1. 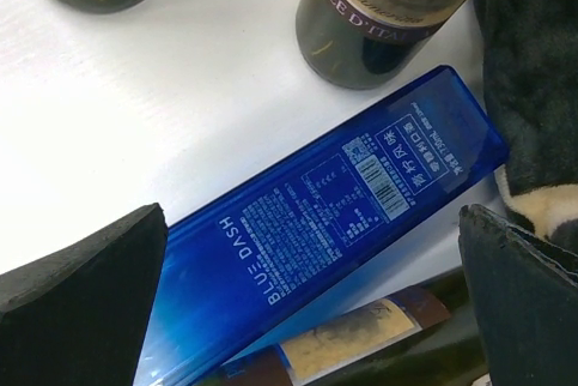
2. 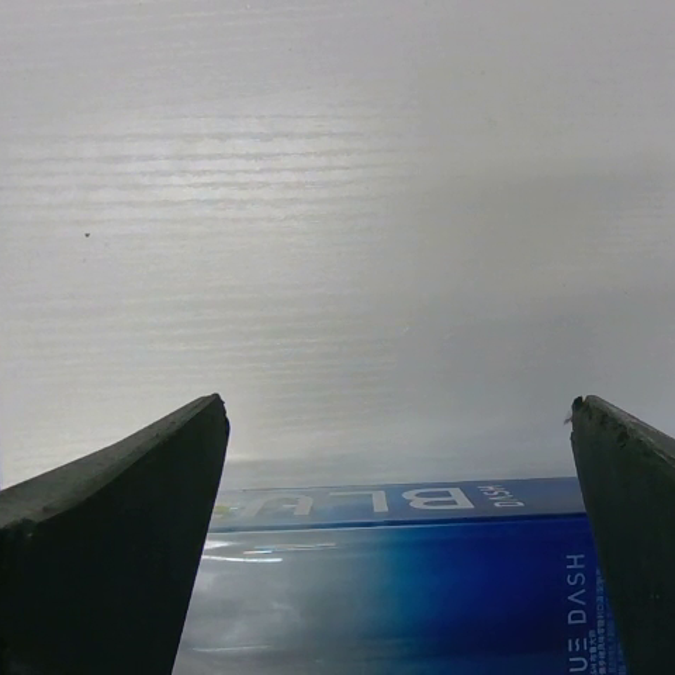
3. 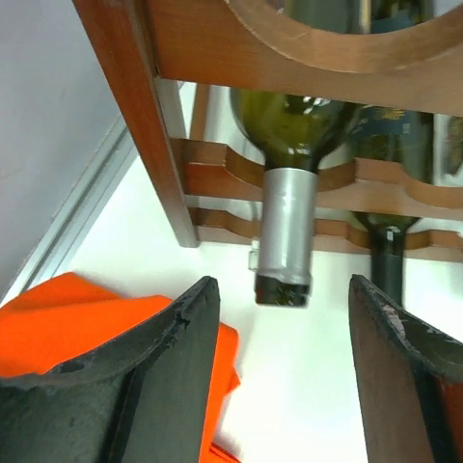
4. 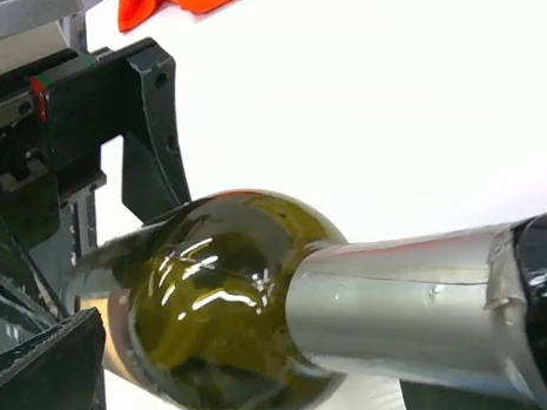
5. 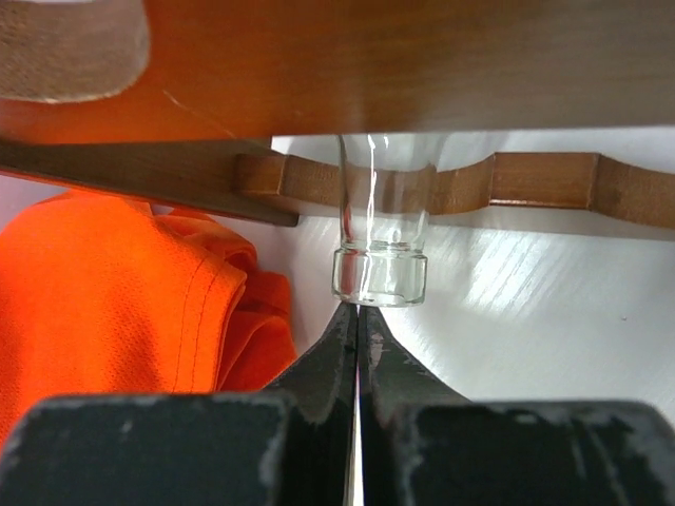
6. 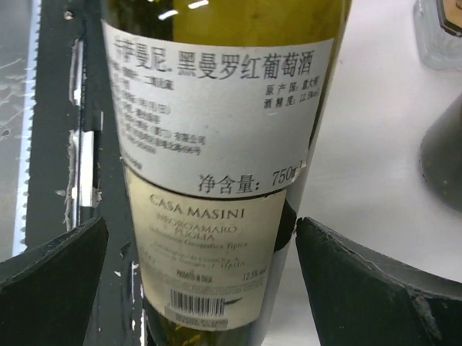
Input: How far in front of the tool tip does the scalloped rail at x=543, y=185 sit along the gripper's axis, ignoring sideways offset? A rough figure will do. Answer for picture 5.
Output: 1 centimeter
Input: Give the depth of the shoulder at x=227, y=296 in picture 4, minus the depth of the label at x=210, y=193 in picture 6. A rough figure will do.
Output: 3 centimeters
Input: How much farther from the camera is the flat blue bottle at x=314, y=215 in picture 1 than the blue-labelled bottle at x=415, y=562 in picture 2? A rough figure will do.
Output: 6 centimeters
